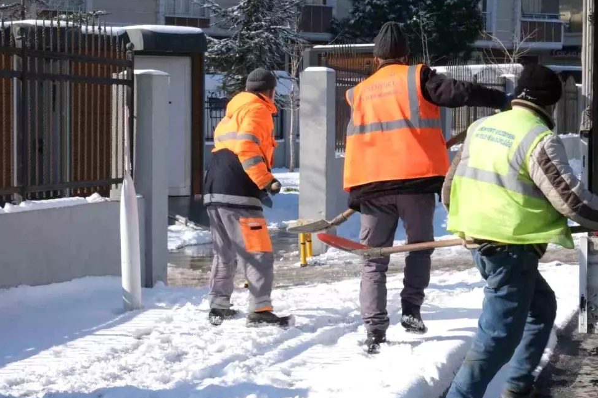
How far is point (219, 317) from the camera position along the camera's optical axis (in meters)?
7.65

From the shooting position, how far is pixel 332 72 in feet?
41.6

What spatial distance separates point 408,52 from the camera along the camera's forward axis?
685cm

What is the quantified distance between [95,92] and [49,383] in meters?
3.91

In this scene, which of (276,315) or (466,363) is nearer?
(466,363)

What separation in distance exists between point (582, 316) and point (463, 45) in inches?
1258

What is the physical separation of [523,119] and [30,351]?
337 centimetres

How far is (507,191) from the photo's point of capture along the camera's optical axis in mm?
5124

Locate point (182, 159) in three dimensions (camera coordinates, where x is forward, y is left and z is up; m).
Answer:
(17.67, 1.88, 0.64)

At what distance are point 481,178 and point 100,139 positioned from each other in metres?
5.06

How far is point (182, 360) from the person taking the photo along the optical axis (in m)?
6.43

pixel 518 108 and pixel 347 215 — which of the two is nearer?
pixel 518 108

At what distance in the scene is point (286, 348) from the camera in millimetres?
6778

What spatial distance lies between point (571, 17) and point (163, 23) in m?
24.6

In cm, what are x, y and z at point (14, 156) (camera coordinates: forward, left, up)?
(843, 219, 33)

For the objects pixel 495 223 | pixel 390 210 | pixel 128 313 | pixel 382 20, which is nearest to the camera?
pixel 495 223

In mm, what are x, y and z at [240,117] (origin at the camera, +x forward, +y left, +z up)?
(7650, 408, 567)

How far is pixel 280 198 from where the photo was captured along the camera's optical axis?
62.5 feet

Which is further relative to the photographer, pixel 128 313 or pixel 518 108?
pixel 128 313

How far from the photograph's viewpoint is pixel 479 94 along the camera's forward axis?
20.8 feet

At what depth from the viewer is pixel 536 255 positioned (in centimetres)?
526

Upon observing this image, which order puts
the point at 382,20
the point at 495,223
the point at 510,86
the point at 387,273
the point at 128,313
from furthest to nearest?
the point at 382,20 → the point at 510,86 → the point at 387,273 → the point at 128,313 → the point at 495,223

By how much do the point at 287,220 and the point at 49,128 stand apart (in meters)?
8.71
